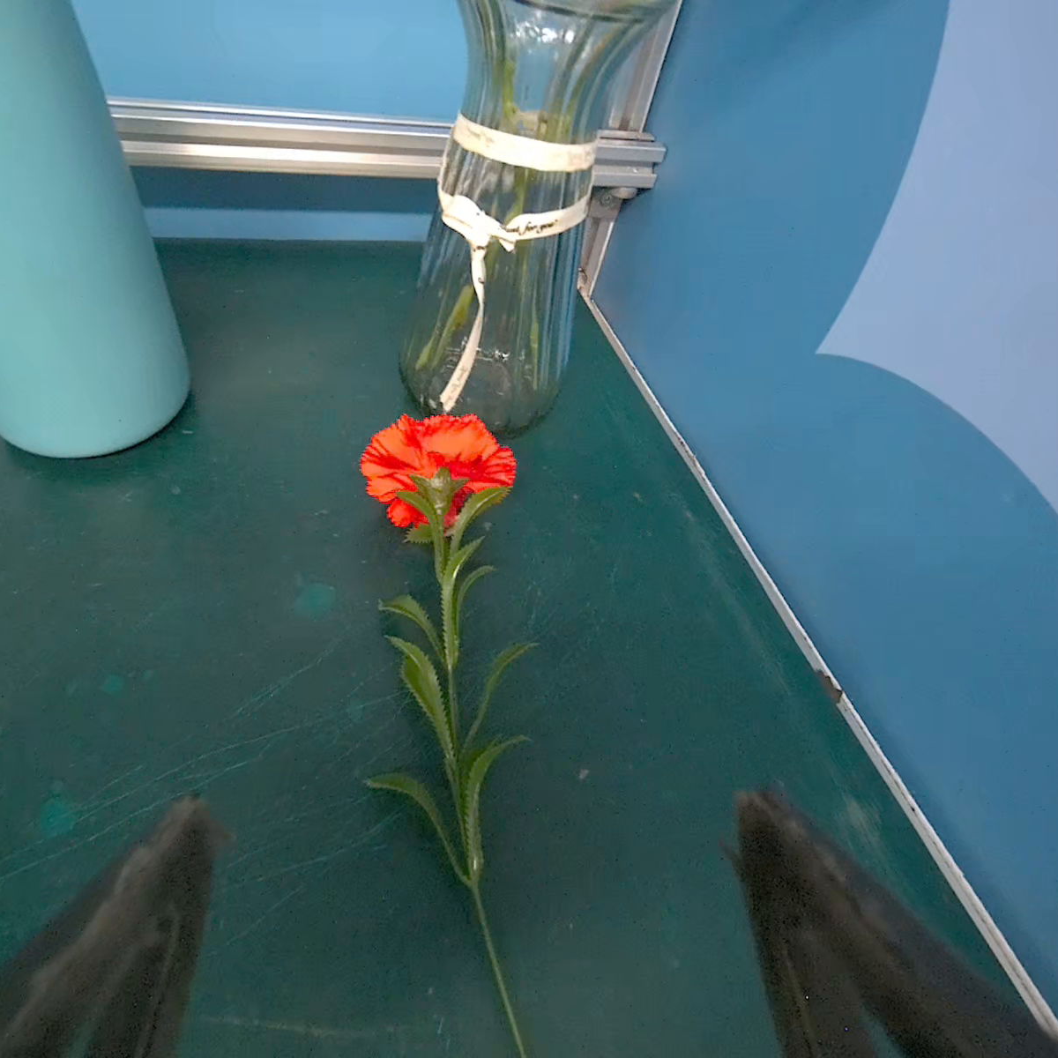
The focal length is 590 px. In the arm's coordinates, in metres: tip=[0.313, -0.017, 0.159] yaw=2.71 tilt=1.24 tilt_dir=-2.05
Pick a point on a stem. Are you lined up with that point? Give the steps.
Stem: at (473, 883)
Spot straight below the gripper: (405, 984)
Offset right in the image: about 0.022 m
Offset up in the image: about 0.028 m
Image right, in the arm's axes = (cos(yaw), sin(yaw)) = (cos(2.71), sin(2.71)) = (-0.908, 0.418)
Image up, in the arm's axes = (-sin(yaw), cos(yaw)) = (-0.418, -0.908)
Move = offset right * image right + offset up * image up = 0.022 * (-0.908, 0.418) + 0.028 * (-0.418, -0.908) = (-0.032, -0.016) m
Target = tip + move = (0.313, -0.017) + (-0.032, -0.016) = (0.281, -0.033) m
Length of the move = sqrt((-0.032)^2 + (-0.016)^2) = 0.036 m
Lined up (within 0.02 m)? 0.036 >= 0.02, so no
